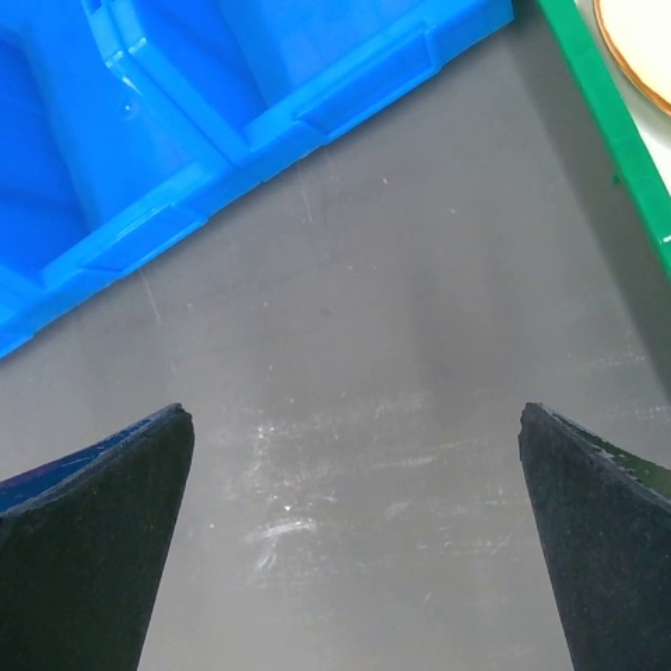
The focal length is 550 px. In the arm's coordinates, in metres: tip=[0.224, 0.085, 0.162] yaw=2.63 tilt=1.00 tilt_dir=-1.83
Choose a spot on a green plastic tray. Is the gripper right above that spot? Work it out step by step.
Green plastic tray: pixel (663, 238)
Spot straight below the gripper: (462, 400)
Gap right in the image ≈ 0.089 m
Gap up in the image ≈ 0.064 m
Image right, in the arm's axes = (cos(yaw), sin(yaw)) = (cos(2.63), sin(2.63)) = (-0.872, 0.490)
Image up, in the arm's axes = (-sin(yaw), cos(yaw)) = (-0.490, -0.872)
Move = gap right × image right + gap up × image up = 0.089 × (-0.872, 0.490) + 0.064 × (-0.490, -0.872) = (-0.109, -0.012) m
Target = tip + move = (0.224, 0.085) + (-0.109, -0.012) = (0.115, 0.073) m
Distance to move = √((-0.109)² + (-0.012)²) = 0.110 m
Lined up (within 0.02 m)? 0.110 ≥ 0.02, so no
